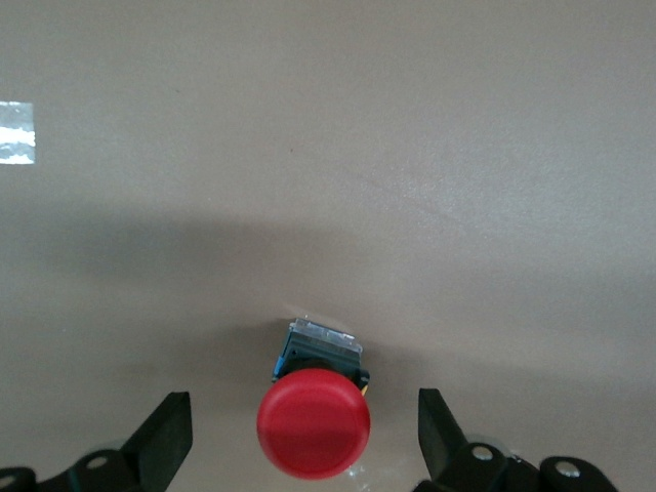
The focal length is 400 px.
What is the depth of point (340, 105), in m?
0.196
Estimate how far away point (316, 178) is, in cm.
19.8
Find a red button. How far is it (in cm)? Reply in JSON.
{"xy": [313, 415], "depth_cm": 13.2}
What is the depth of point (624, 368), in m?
0.210
